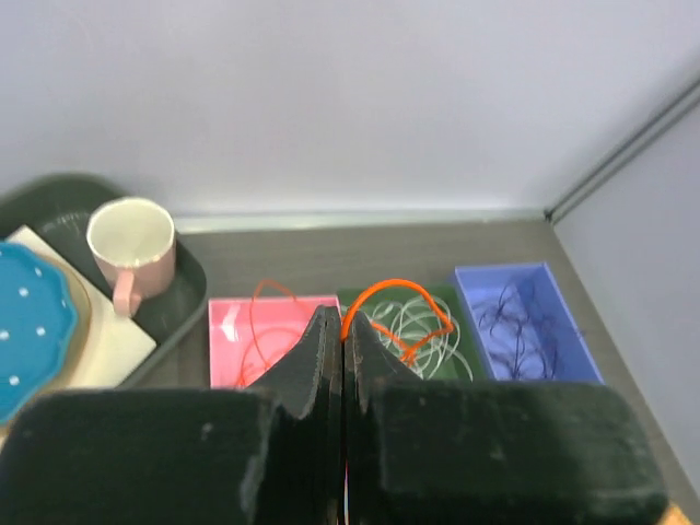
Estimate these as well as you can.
### The blue dotted plate at pixel (27, 317) — depth? Use a full sentence.
From the viewpoint of this photo, the blue dotted plate at pixel (27, 317) is 0.414 m away.

### need distance the blue dotted plate at pixel (27, 317) to the pink cup at pixel (131, 243)
Use a full sentence.
The pink cup at pixel (131, 243) lies at a distance from the blue dotted plate at pixel (27, 317) of about 0.128 m.

### Would you say the pink cup at pixel (131, 243) is behind pixel (587, 316), depth-wise, from the camera's view? Return a boolean.
False

### For pixel (268, 207) and pixel (267, 142), which is farther from the camera? Use a full sentence.
Comparing how far pixel (268, 207) and pixel (267, 142) are from the camera, the farther is pixel (268, 207).

### From where this photo was taken, how far away is pixel (187, 56)? Use a full sentence.
The photo places pixel (187, 56) at a depth of 0.415 m.

